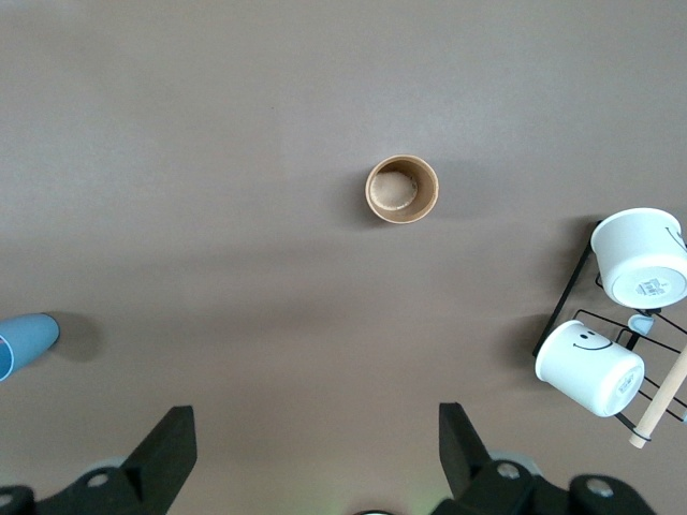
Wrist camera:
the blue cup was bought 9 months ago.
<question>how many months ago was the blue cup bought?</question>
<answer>it was bought 9 months ago.</answer>
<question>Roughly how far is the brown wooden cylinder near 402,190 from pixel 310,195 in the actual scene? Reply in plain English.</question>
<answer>About 5.1 inches, straight-line.</answer>
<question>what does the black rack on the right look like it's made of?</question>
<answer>its thin black bars look like metal wire.</answer>
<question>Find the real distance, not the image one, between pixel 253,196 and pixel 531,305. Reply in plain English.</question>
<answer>Straight line: 17.3 inches.</answer>
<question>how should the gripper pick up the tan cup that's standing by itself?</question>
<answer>lower the jaws around its rim or sides and squeeze gently so it doesn't tip over.</answer>
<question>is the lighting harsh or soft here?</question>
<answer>it's fairly soft, with blurry shadows around the objects.</answer>
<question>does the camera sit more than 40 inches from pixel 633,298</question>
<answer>No</answer>
